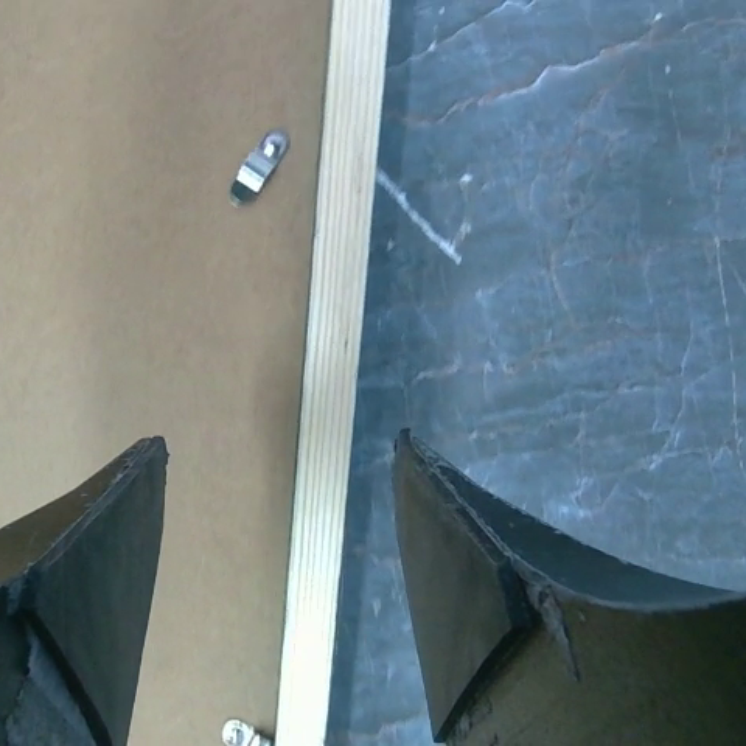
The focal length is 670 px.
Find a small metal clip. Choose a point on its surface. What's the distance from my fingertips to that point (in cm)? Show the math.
Where the fingertips would meet: at (278, 451), depth ≈ 15.0 cm
Small metal clip: at (263, 159), depth ≈ 19.5 cm
Ahead = object depth − fingertip depth = 19.5 − 15.0 = 4.5 cm
Right of the fingertips ≈ -0.5 cm
Down from the fingertips ≈ -8.0 cm
Distance = √(ahead² + right² + down²) = √(4.5² + (-0.5)² + (-8.0)²) = 9.2 cm
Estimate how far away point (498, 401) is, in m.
0.203
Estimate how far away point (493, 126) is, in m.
0.195
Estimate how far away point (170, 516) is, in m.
0.211
